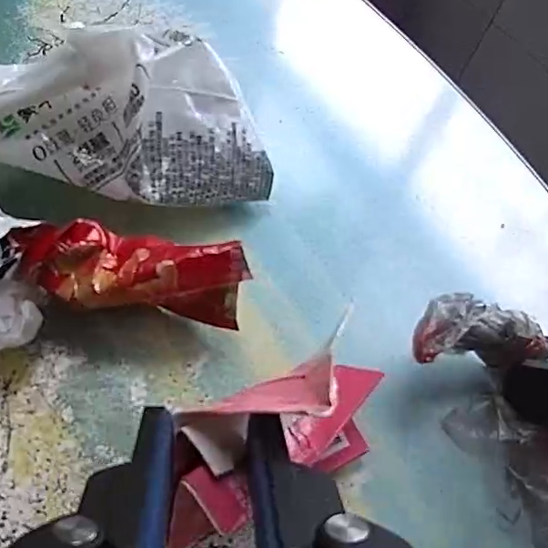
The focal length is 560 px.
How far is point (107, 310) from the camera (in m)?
0.18
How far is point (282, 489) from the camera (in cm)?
9.1
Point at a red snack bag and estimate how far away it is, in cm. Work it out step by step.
Pixel: (90, 265)
Opposite edges: (21, 254), (237, 285)
Size in pixels = √((237 - 21)² + (285 - 254)²) = 218 px
Actual size ≈ 6.1 cm
Distance = focal length · actual size / size in pixels = 560 · 6.1 / 218 = 15.7 cm
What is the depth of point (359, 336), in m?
0.19
